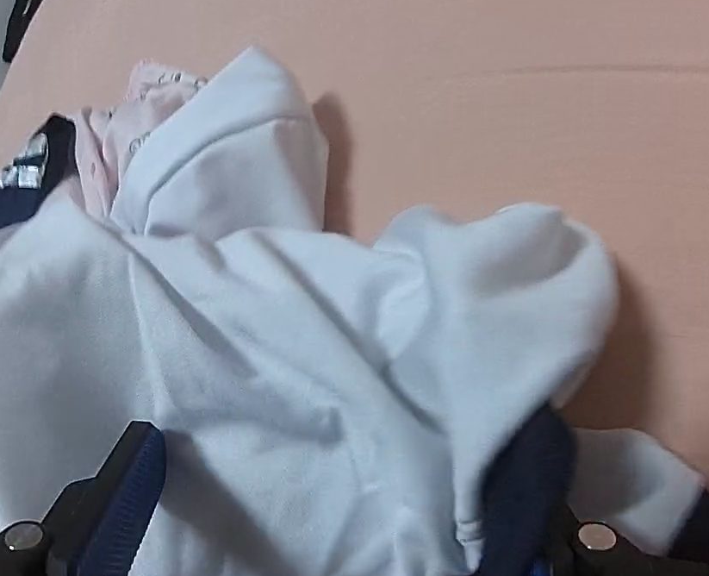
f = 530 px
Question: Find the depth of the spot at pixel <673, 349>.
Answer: ~10.9 cm

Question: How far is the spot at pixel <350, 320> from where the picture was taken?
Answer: ~10.8 cm

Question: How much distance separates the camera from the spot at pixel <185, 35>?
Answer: ~31.2 cm

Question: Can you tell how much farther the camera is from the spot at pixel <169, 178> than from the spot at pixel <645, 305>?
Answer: ~4.6 cm

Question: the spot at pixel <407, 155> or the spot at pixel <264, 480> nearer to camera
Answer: the spot at pixel <264, 480>

